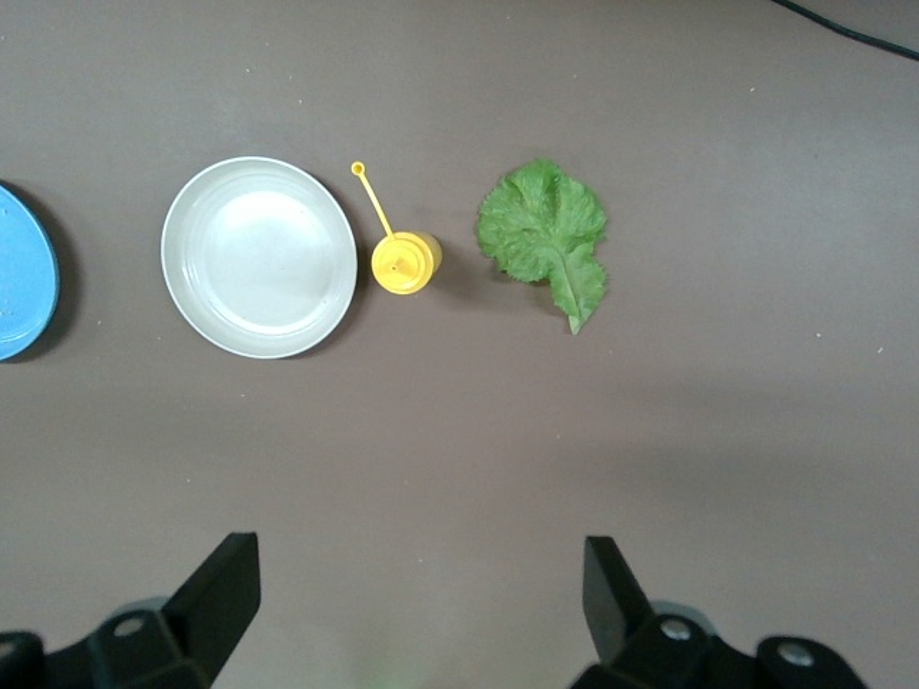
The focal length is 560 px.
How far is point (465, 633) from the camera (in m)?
0.65
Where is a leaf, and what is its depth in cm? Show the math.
Location: (540, 228)
Edges: (497, 186), (607, 283)
Span in the image = sqrt((607 - 497)^2 + (283 - 186)^2) = 147 px
Physical span ≈ 14.4 cm
Depth = focal length * physical span / span in the image = 560 * 14.4 / 147 = 54.9 cm
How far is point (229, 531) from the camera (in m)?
0.63
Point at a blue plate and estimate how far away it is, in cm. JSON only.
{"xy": [30, 283], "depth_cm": 57.4}
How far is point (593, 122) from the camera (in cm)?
53.0
